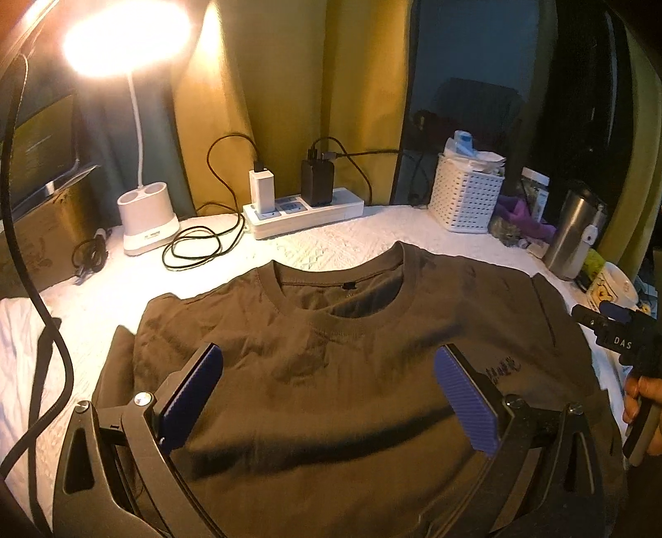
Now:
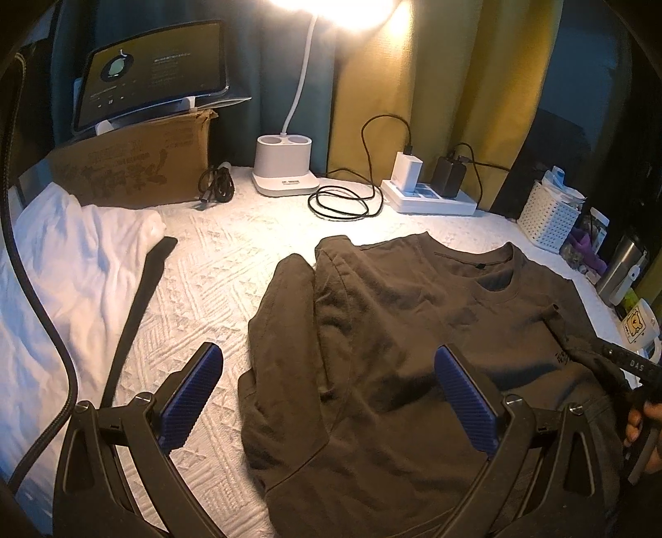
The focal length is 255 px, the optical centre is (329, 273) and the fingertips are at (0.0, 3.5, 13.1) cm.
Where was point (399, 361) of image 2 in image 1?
[195, 432]
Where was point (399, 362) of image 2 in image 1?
[194, 434]
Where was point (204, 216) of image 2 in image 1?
[81, 290]
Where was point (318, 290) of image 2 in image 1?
[133, 362]
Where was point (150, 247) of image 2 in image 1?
[40, 332]
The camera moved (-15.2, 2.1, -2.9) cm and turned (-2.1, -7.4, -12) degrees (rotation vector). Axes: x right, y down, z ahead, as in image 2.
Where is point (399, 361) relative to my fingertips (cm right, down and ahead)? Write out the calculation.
Match in image 1: (195, 432)
Lens distortion: too large to triangulate
Estimated depth: about 18.0 cm
Right of the camera: about 5.3 cm
Down from the camera: about 6.7 cm
Offset = (right, down, depth) - fingertips = (5.3, 6.7, 18.0) - (0.0, 3.5, 13.1) = (5.3, 3.2, 4.9) cm
Is that point where the fingertips would close? no
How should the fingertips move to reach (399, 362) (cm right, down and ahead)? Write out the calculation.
Match in image 1: (194, 434)
Lens distortion: too large to triangulate
Estimated depth: about 18.0 cm
Right of the camera: about 5.3 cm
Down from the camera: about 6.8 cm
Offset = (right, down, depth) - fingertips = (5.3, 6.8, 18.0) - (0.0, 3.5, 13.1) = (5.3, 3.3, 4.9) cm
Is that point where the fingertips would close? no
